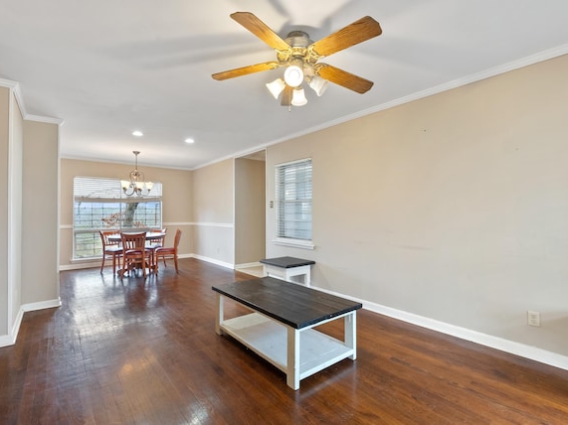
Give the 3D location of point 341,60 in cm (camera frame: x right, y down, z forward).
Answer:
(48, -126, 235)

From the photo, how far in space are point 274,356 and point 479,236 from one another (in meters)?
2.12

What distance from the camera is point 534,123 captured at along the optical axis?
2.29m

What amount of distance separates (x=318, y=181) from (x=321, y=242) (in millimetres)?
895

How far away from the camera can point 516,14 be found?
179 centimetres

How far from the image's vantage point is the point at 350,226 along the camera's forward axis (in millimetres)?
3709

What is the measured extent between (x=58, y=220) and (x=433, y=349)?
4535mm

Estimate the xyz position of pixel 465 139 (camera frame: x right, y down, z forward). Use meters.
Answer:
(1.73, -0.70, 2.69)

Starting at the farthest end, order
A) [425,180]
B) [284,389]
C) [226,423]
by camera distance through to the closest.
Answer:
[425,180]
[284,389]
[226,423]

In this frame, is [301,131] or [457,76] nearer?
[457,76]

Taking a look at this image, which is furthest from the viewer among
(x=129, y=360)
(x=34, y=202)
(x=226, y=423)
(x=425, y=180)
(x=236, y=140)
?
(x=236, y=140)

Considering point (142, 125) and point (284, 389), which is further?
point (142, 125)

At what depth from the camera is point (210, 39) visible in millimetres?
2077

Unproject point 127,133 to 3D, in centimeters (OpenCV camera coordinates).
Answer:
(-244, -124, 454)

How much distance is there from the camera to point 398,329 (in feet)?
9.66

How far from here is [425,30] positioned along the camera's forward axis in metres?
1.95

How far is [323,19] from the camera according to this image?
1858 millimetres

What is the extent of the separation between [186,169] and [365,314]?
6273mm

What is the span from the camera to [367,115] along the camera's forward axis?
11.5 ft

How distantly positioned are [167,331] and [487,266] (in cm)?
315

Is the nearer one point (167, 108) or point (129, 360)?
point (129, 360)

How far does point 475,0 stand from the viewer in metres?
1.68

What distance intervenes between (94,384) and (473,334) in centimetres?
316
